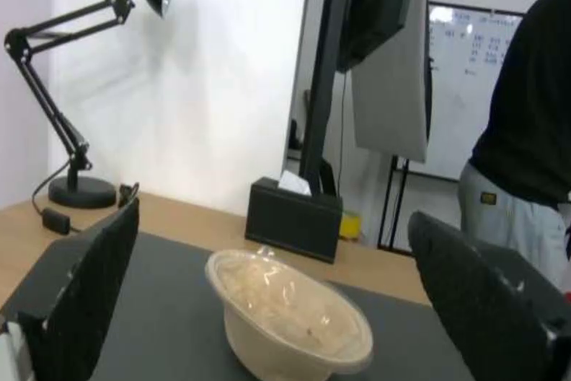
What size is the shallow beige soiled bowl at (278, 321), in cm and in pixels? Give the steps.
Real size: about 18.4 cm
Endpoints: (206, 266), (347, 373)
Size in the image = sqrt((347 - 206)^2 + (373 - 266)^2) = 177 px
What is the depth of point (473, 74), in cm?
258.0
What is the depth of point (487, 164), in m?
1.319
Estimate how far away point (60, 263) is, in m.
0.093
